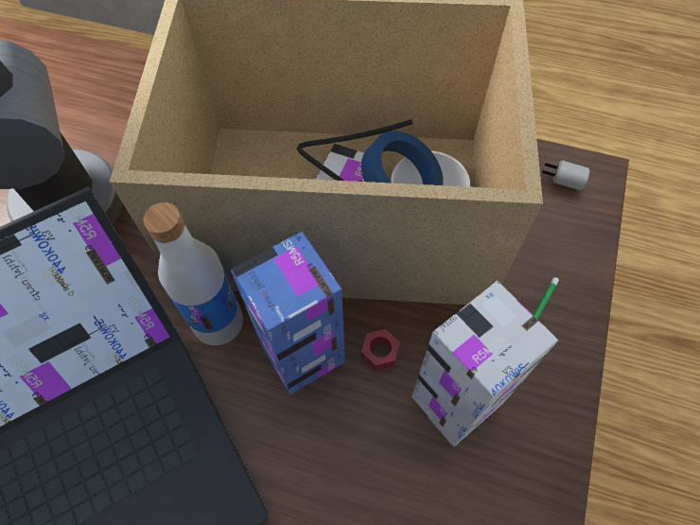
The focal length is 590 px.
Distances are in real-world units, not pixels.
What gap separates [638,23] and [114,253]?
197.5cm

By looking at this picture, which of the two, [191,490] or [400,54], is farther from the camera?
[400,54]

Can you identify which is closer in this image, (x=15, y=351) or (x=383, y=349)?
(x=15, y=351)

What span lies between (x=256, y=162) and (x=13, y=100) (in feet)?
1.00

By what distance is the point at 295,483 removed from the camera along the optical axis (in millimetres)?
614

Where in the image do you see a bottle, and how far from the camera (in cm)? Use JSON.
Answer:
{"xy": [193, 277], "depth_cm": 55.1}

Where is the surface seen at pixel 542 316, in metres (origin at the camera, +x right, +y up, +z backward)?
(0.226, -0.063, -0.700)

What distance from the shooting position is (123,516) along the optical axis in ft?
1.93

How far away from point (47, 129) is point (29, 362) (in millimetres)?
238

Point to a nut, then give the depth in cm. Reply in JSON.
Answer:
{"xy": [379, 339], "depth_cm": 67.4}

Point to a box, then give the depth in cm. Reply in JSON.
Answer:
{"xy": [294, 310], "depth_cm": 49.2}

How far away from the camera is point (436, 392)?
0.56m

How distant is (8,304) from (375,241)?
36.0 centimetres

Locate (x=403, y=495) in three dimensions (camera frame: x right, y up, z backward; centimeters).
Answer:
(5.5, -23.9, -60.9)

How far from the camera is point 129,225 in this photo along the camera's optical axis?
2.499 feet

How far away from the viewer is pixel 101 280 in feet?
1.97

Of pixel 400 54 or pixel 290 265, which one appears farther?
pixel 400 54

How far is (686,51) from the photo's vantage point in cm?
190.9

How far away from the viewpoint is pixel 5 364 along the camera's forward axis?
59.3 centimetres

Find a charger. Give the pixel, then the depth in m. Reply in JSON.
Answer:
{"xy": [568, 174], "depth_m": 0.764}

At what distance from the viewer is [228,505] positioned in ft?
1.95
